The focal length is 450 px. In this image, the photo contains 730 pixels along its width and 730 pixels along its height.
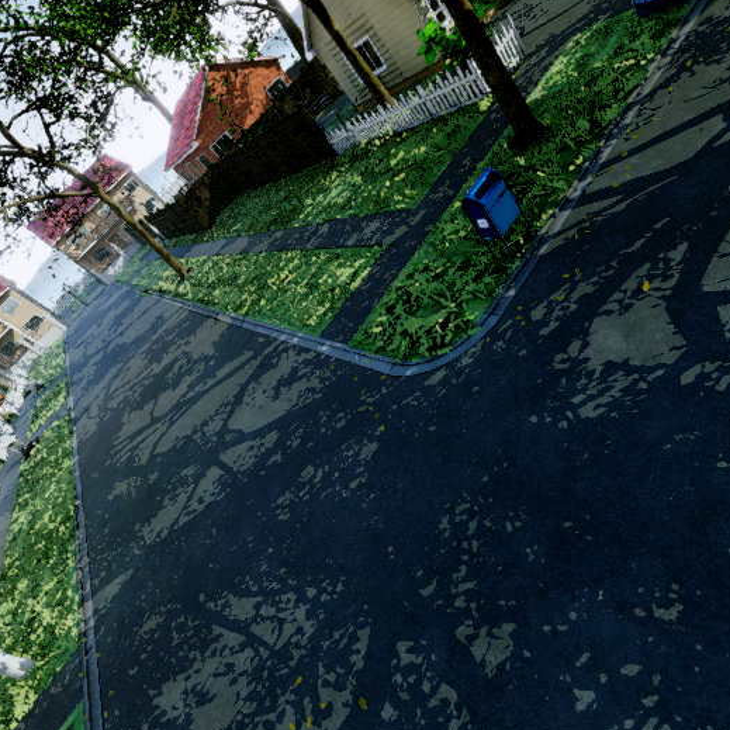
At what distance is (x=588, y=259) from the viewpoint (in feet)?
20.8

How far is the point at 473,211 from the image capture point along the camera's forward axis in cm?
701

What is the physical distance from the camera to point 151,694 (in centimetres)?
652

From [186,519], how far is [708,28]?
43.4 feet

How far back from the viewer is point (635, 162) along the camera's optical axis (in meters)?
6.96

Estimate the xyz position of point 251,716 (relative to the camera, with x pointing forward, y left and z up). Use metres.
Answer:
(5.31, 1.30, -3.98)

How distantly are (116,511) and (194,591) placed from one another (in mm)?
4987

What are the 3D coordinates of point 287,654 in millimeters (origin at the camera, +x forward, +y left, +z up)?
(5505, 925, -3411)

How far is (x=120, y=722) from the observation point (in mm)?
6562

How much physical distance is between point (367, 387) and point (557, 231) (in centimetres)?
398

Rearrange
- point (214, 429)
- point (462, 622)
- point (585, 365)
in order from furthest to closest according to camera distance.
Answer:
1. point (214, 429)
2. point (585, 365)
3. point (462, 622)

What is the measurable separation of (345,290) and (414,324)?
3.10m

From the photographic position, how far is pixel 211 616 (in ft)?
22.0

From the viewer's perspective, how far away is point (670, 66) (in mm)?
7970

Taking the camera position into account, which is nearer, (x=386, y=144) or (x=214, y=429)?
(x=214, y=429)

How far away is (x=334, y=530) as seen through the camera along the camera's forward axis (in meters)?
6.22

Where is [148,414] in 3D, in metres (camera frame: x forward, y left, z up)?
(13.87, 6.70, -1.48)

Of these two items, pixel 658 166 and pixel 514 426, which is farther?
pixel 658 166

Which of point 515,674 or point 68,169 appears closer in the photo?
point 515,674

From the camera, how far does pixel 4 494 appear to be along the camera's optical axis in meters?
18.4

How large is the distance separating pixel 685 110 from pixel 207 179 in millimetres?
25671

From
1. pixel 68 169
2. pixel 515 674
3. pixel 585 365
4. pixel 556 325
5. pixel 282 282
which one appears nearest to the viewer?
pixel 515 674

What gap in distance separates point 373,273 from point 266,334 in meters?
3.61
